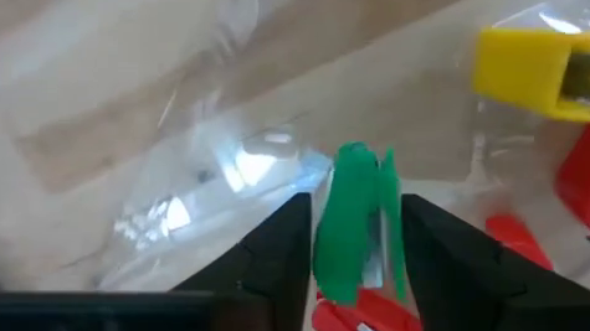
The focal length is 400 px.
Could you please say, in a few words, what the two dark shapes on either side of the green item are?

The gripper's black fingers

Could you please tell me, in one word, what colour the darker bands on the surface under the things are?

Brown

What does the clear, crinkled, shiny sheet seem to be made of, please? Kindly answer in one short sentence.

It seems to be made of plastic.

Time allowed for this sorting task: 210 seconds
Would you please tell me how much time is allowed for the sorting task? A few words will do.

210 seconds

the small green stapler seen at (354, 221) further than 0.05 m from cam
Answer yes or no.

yes

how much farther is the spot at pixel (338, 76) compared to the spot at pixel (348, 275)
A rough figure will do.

0.03 m

